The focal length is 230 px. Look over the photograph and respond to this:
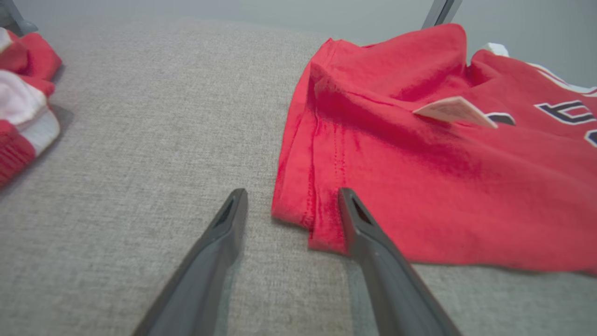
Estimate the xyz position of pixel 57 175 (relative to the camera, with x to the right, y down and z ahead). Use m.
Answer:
(-0.118, -0.002, 0.106)

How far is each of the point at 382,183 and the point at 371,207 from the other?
0.017 m

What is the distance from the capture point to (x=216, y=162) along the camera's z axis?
12.0 cm

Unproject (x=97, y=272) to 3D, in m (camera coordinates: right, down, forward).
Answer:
(-0.077, 0.036, 0.084)

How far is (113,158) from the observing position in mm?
115

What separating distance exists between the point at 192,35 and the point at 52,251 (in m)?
0.227

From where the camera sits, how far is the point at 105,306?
7.8 centimetres

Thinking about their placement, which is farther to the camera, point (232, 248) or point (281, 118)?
point (281, 118)

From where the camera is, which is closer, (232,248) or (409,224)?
(232,248)

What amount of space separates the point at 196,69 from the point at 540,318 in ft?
0.821

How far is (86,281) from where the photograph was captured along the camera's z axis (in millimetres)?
81

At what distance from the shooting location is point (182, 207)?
0.337ft

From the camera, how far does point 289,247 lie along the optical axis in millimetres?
98

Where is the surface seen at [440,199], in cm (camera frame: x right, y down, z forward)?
(7.0, 1.0, 11.2)

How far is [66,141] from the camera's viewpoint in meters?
0.119

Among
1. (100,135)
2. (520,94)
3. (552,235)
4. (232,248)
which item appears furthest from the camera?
(520,94)

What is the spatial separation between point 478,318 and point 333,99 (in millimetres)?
126

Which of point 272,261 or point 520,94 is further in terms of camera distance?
point 520,94

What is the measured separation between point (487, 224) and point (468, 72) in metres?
0.176

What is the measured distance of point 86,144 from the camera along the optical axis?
119mm

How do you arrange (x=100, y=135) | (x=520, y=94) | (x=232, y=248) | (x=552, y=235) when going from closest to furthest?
(x=232, y=248) < (x=552, y=235) < (x=100, y=135) < (x=520, y=94)

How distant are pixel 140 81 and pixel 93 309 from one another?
14.8 cm

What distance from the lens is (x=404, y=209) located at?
108mm
